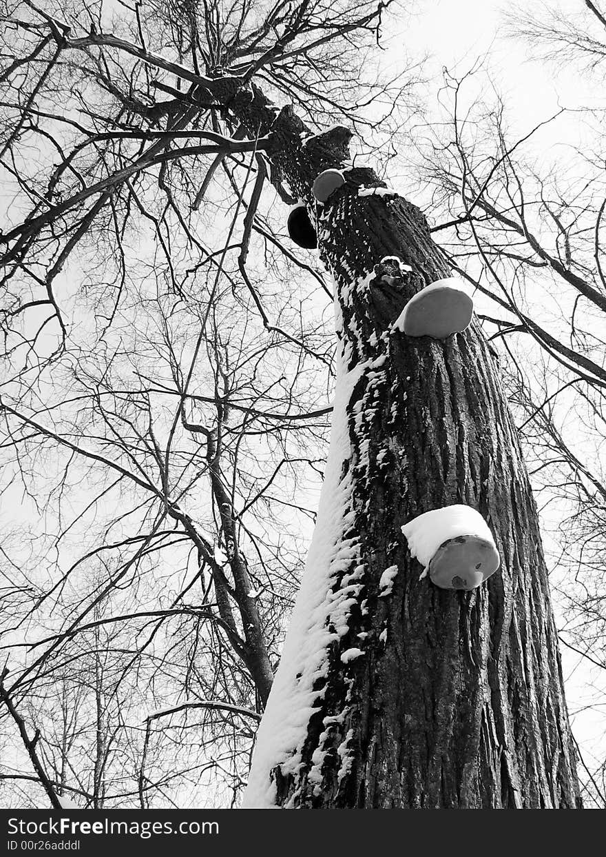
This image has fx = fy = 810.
[request] For the snow cap on bracket fungus seen at (x=453, y=547), is its width over 9 cm? Return a boolean.
[reply] true
[request] How far does the camera sit from the snow cap on bracket fungus seen at (x=453, y=547) (centimeters)? Number only.
[reply] 124
